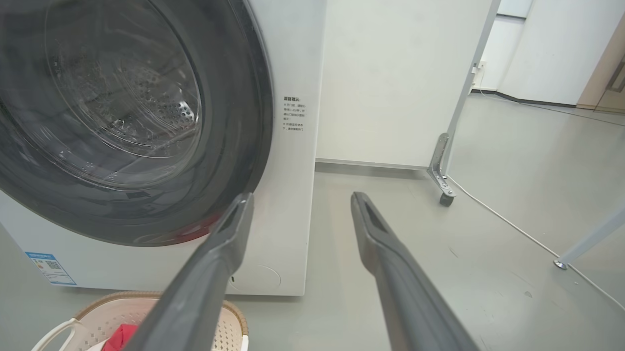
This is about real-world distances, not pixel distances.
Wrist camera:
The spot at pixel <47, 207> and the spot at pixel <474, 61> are 1154 mm apart.
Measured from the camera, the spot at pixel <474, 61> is 825 mm away.
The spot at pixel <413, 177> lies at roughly 1112 mm from the camera.
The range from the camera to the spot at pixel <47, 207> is 385 mm.
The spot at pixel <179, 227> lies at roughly 394 mm from the camera.
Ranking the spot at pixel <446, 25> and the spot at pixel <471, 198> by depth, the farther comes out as the spot at pixel <471, 198>.
